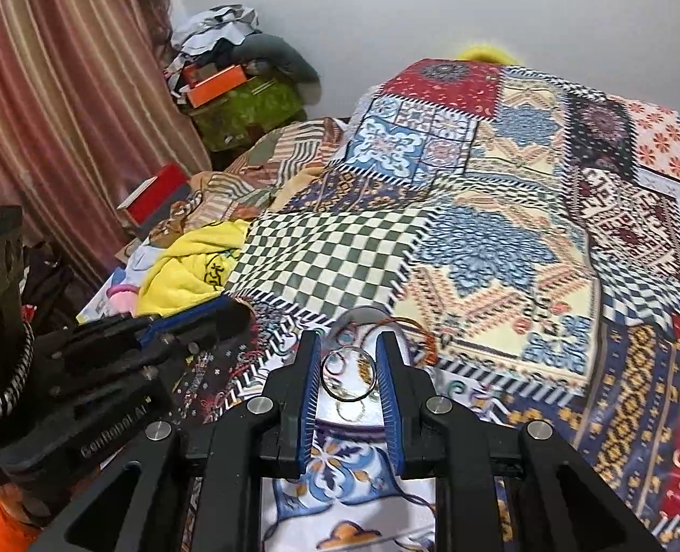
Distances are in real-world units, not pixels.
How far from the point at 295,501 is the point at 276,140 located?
112.9cm

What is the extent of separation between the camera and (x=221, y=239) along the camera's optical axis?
54.5cm

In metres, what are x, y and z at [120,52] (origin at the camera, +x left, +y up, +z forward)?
(1.203, 1.195, 1.190)

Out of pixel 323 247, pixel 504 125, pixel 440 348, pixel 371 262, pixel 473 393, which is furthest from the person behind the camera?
pixel 504 125

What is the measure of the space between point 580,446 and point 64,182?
1.922 metres

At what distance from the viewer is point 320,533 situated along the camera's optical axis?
0.581 feet

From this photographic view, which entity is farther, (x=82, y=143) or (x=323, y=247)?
(x=82, y=143)

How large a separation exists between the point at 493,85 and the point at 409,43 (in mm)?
870

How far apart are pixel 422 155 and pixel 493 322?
39.8 cm

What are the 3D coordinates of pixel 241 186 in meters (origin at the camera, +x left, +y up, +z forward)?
(0.293, 0.266, 0.935)

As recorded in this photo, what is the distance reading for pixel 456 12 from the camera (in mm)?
940

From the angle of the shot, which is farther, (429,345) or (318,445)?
(429,345)

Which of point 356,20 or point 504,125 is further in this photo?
point 356,20

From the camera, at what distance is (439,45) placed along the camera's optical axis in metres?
1.100

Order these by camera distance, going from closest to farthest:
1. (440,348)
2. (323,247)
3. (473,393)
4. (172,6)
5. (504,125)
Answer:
(473,393), (440,348), (323,247), (504,125), (172,6)

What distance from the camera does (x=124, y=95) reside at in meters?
1.321

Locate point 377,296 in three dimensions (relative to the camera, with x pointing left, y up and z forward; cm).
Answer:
(-3.4, -1.8, 29.5)

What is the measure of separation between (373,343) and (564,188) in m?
0.413

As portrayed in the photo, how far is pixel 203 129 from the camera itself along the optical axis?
157.5 cm

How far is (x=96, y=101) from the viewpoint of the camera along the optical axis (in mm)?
1226

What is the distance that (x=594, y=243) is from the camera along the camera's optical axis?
0.308 meters

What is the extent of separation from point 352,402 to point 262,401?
0.156 meters

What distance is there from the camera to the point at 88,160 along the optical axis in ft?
4.186
